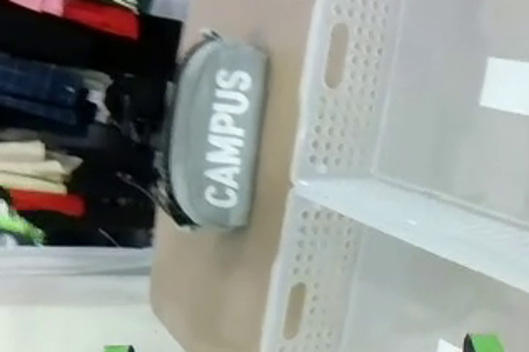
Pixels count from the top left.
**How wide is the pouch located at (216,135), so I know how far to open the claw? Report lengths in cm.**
10.4 cm

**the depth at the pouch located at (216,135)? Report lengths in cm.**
65.0 cm

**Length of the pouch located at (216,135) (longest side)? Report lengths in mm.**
204 mm

